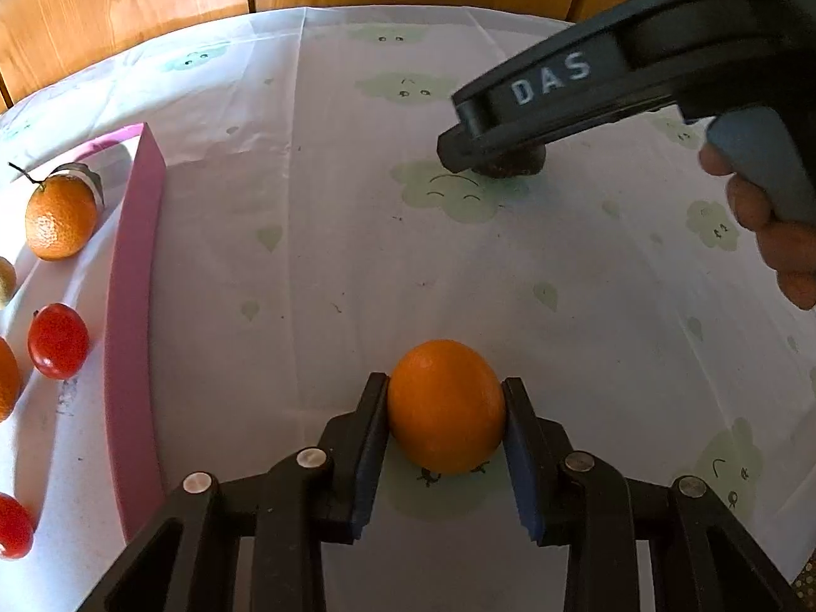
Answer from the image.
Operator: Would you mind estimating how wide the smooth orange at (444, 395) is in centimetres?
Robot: 3.3
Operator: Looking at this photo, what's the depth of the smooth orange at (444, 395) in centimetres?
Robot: 9.8
